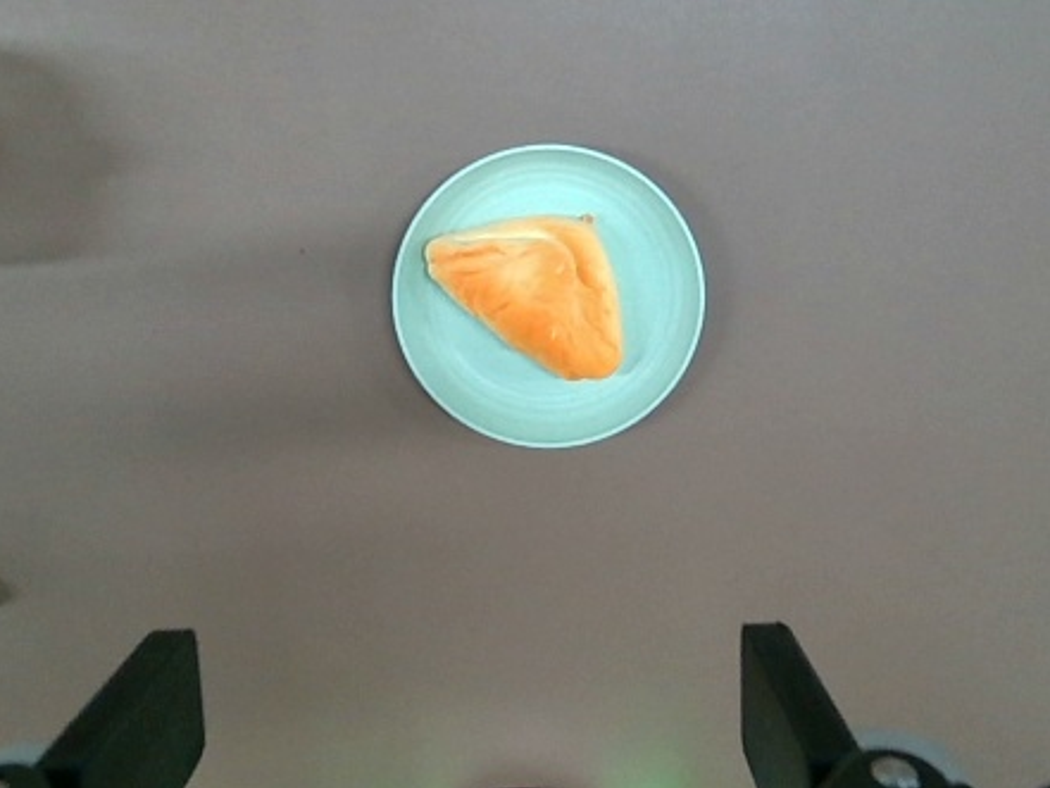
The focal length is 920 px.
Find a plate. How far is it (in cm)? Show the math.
Position in the image: (491, 386)
Endpoints: (394, 296), (703, 296)
Size in pixels = 703 - 394 = 309 px
True size ~ 20.0 cm
Depth = focal length * true size / size in pixels = 920 * 20.0 / 309 = 59.5 cm
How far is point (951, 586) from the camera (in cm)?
65.6
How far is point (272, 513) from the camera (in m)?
0.652
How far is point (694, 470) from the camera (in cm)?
63.8
